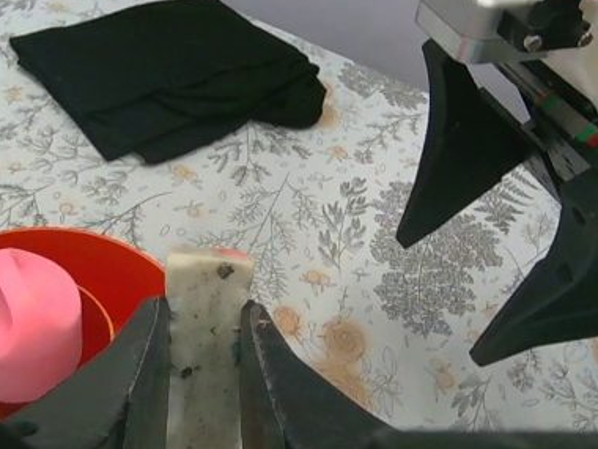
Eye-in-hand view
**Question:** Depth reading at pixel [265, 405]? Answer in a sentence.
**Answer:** The depth is 8.6 cm.

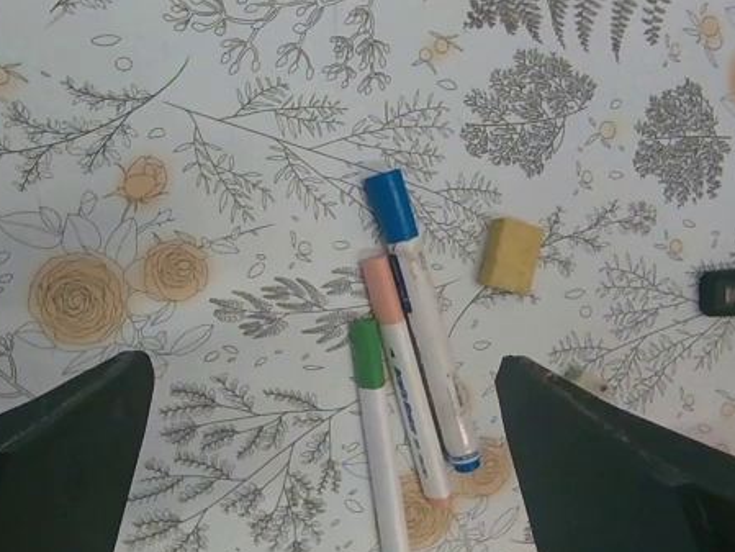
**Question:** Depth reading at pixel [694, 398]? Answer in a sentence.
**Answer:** The depth is 35.2 cm.

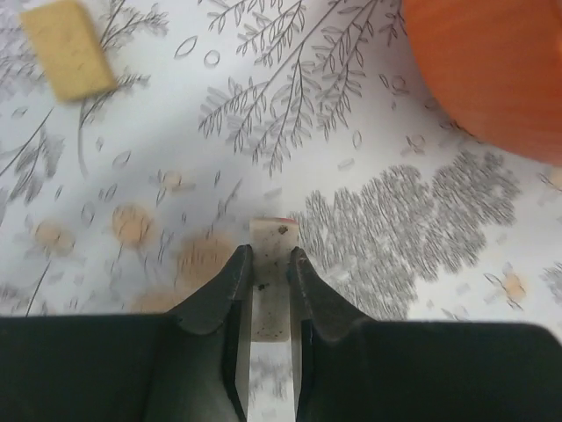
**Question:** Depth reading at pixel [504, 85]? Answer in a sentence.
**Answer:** The depth is 9.4 cm.

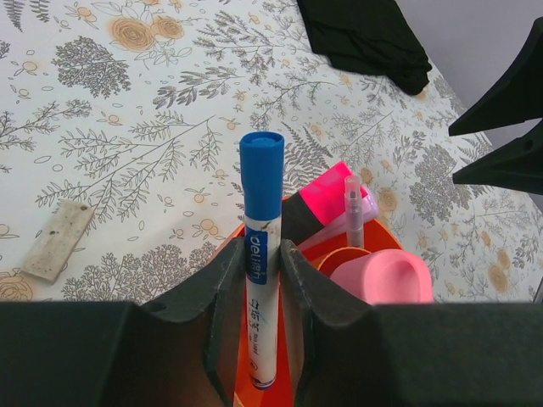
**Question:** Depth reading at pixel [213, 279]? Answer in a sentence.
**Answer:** The depth is 9.5 cm.

